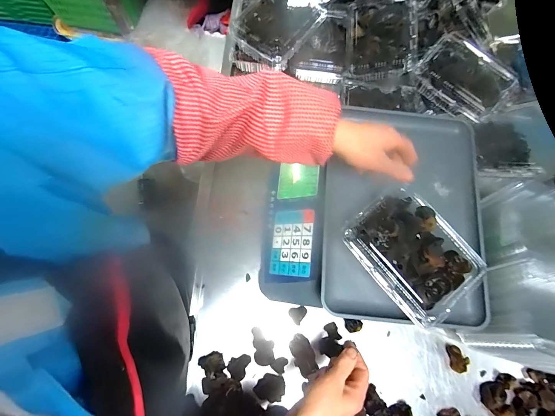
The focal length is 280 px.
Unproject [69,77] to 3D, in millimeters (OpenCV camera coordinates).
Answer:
(-148, -93, 202)

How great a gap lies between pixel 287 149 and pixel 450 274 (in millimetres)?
288

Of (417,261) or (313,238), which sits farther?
(313,238)

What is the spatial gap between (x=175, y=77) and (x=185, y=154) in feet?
0.26

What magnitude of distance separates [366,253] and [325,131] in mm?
188

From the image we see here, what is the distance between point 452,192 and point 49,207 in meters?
0.51

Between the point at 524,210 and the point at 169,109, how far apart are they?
0.57 metres

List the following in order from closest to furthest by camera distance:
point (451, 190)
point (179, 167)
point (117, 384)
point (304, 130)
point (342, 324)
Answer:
point (117, 384), point (304, 130), point (451, 190), point (342, 324), point (179, 167)

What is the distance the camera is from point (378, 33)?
56.3 centimetres

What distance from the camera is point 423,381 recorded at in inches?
19.41

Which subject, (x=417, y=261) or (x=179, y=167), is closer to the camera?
(x=417, y=261)

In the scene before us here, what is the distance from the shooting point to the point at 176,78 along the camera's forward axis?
0.928 feet

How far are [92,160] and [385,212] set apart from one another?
347 mm

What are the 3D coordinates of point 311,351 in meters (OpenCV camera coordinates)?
(0.061, 0.254, 0.504)

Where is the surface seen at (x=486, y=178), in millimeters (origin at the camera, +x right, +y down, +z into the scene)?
(389, -55, 530)

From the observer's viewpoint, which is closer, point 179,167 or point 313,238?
point 313,238

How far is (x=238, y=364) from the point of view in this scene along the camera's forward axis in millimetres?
485

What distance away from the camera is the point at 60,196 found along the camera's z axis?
0.20 metres

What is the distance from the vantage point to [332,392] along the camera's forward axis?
14.04 inches

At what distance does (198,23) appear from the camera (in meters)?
1.08

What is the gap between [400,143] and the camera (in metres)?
0.36

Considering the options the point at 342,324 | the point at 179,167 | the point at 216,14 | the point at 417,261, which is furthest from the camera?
the point at 179,167

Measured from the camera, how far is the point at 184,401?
0.47 meters
